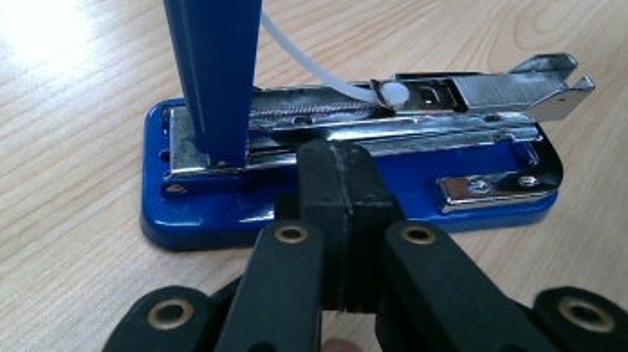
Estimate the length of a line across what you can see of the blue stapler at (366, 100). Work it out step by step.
Actual size ≈ 12.9 cm
Opposite edges: (170, 100), (581, 100)
Size in pixels = 581 - 170 = 411 px
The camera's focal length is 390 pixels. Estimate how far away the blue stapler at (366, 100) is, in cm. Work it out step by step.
Distance = focal length × actual size / size in pixels = 390 × 12.9 / 411 = 12.2 cm
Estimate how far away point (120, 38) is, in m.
0.156
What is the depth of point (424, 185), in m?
0.120
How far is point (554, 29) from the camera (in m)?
0.200
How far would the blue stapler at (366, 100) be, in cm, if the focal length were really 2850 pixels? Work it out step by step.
Distance = focal length × actual size / size in pixels = 2850 × 12.9 / 411 = 89.5 cm
